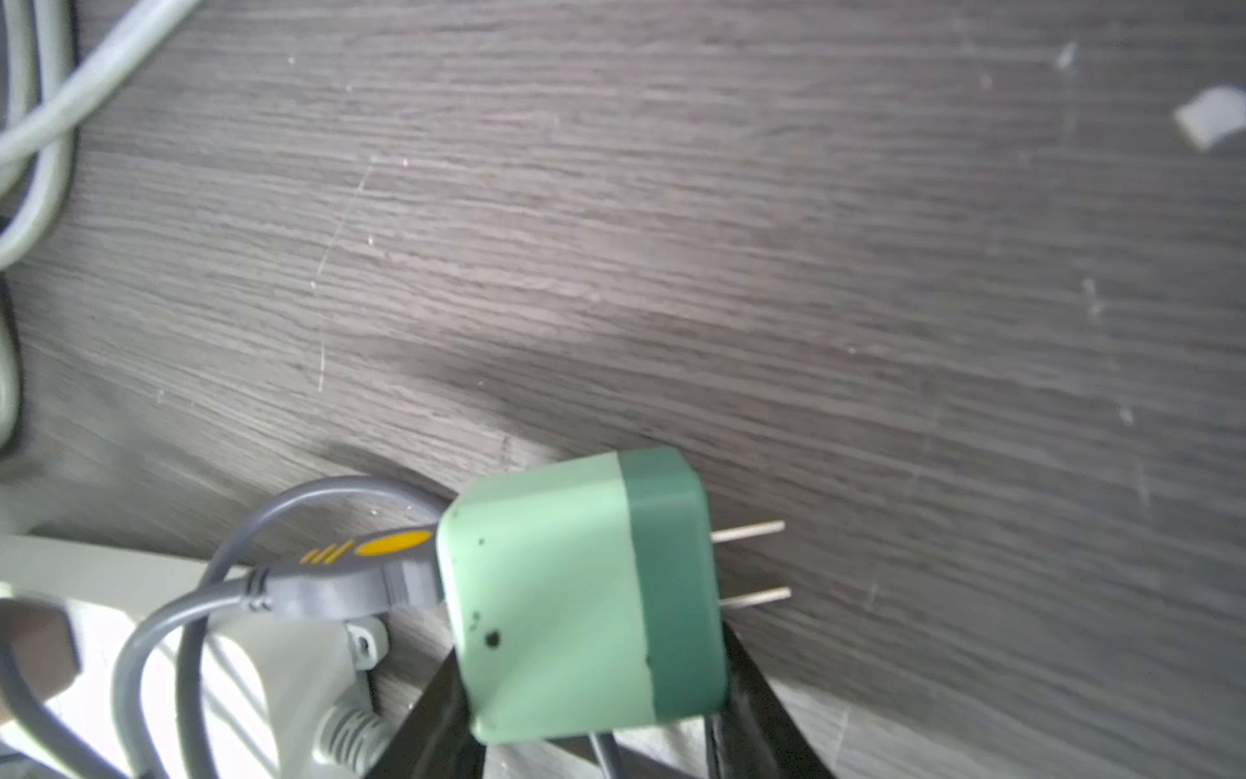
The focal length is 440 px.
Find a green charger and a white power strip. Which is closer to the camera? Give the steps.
Green charger: at (573, 547), depth ≈ 6.6 cm
White power strip: at (283, 672), depth ≈ 11.4 cm
Depths: 6.6 < 11.4
Closer to the camera: green charger
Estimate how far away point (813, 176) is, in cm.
7.6
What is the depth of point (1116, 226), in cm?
6.4
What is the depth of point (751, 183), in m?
0.079
